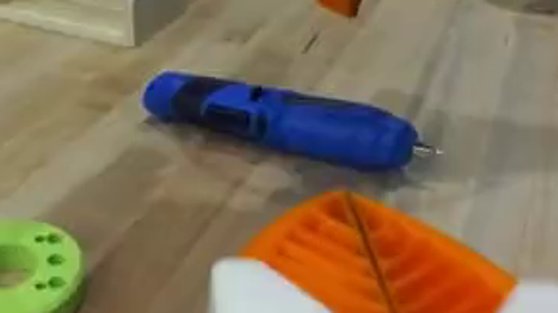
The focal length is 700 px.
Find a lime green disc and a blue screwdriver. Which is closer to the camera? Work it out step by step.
Lime green disc: at (2, 275), depth ≈ 40.7 cm
Blue screwdriver: at (345, 133), depth ≈ 48.3 cm
Comparison: 40.7 < 48.3
Closer: lime green disc
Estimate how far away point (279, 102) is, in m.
0.51
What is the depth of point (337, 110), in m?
0.49
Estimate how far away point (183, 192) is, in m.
0.48
